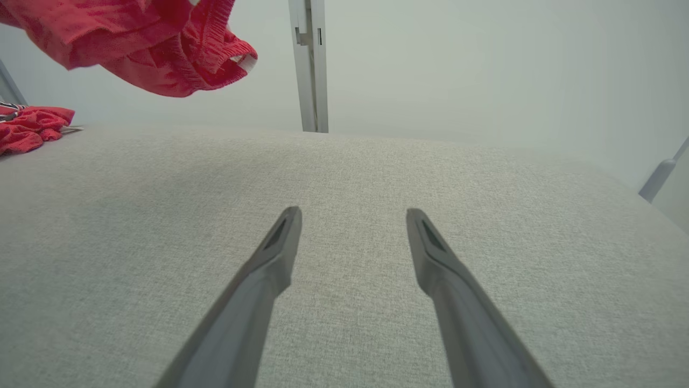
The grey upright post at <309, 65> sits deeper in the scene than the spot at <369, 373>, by 20 inches.
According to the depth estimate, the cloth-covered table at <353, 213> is 10 inches from the camera.
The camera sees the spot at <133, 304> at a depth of 7 inches.
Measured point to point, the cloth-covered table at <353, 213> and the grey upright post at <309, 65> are 21 inches apart.
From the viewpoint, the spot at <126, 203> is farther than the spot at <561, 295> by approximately 3 inches.
